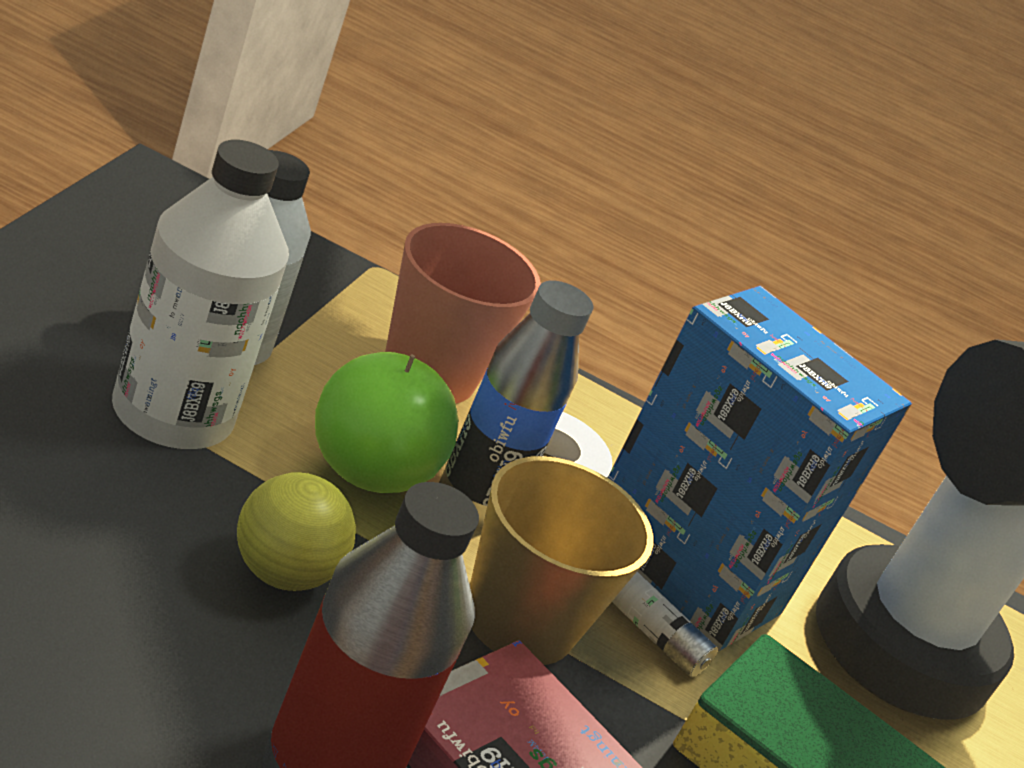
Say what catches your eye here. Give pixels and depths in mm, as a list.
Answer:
- battery [666, 626]: 829 mm
- ball [295, 531]: 744 mm

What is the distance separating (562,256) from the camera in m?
2.51

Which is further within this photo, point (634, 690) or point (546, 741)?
point (634, 690)

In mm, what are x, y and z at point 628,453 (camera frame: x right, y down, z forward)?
(63, 38, 867)

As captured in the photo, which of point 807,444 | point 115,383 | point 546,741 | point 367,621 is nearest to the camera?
point 367,621

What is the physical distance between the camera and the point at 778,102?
3.38 m

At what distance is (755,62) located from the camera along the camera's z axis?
3524 millimetres

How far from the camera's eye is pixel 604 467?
0.92 meters

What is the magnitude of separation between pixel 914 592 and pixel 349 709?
0.36 meters

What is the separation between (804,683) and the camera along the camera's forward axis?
79.9 centimetres

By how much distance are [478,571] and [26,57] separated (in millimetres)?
1877

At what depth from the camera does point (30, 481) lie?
0.78 meters

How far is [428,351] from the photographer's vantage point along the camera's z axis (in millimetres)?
921

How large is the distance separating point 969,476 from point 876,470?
1544mm

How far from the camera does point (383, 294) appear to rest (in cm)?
102.2

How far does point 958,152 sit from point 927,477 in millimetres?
1379

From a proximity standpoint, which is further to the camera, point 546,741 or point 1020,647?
point 1020,647

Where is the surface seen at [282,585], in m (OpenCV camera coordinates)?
(-0.109, 0.096, 0.759)
